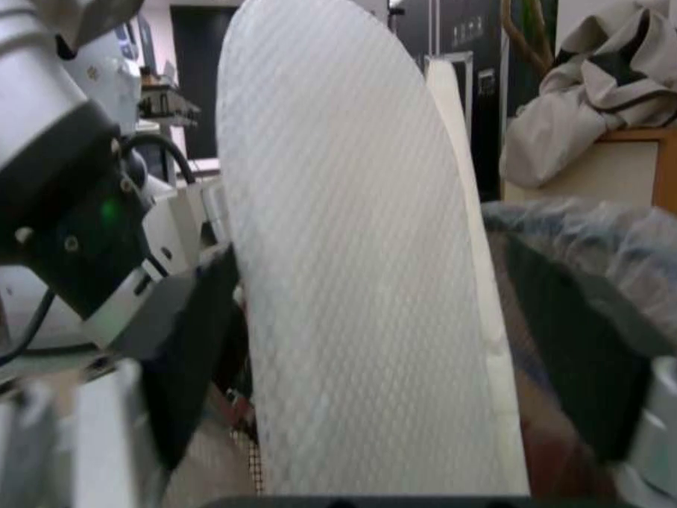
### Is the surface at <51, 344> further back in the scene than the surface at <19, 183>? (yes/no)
Yes.

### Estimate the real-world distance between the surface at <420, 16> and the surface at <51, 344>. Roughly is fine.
279cm.

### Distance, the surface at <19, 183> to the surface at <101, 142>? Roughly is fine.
3cm.

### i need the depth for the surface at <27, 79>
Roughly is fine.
15cm.

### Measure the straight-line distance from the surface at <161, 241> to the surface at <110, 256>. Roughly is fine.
2cm.

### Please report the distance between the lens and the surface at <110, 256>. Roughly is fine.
16cm.

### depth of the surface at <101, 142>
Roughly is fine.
15cm.

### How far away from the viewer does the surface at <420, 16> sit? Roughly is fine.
284cm.

